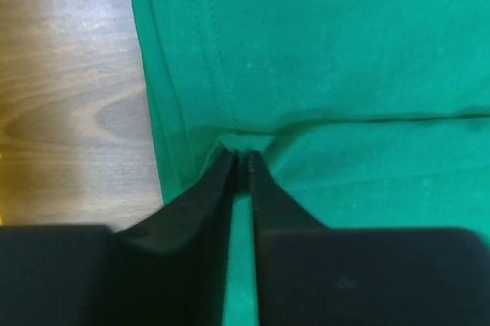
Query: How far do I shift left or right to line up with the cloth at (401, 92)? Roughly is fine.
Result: right: 7 cm
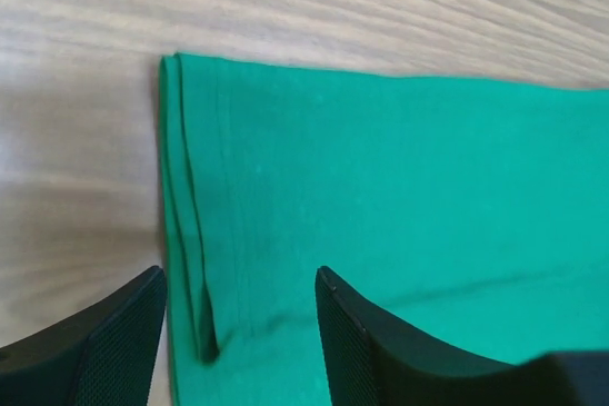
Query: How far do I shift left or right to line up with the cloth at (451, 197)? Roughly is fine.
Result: right: 12 cm
